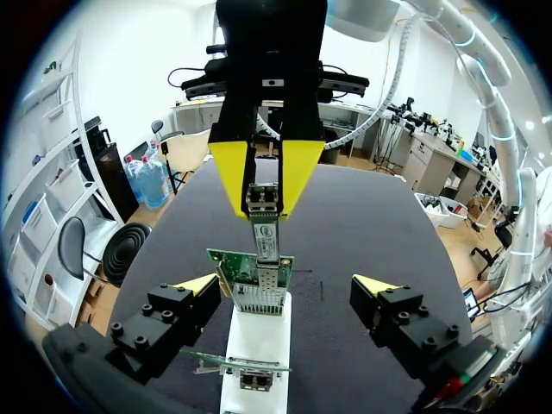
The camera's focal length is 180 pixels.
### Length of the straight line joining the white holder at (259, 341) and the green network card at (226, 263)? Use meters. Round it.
0.13 meters

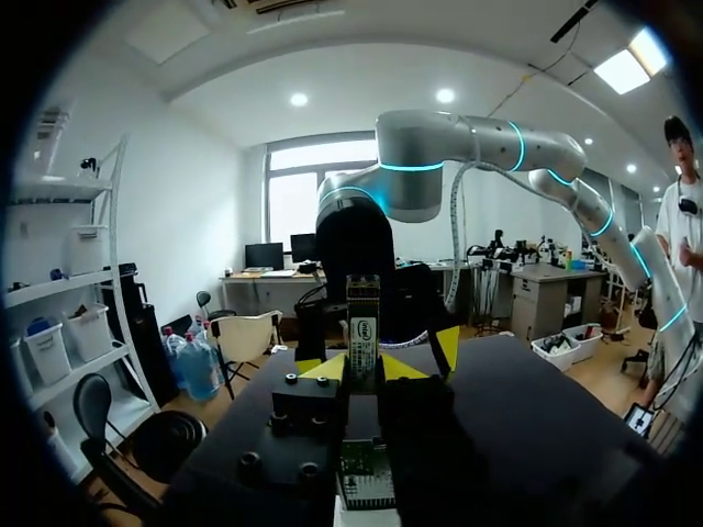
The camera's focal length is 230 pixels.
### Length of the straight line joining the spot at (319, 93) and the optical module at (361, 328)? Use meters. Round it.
2.47 meters

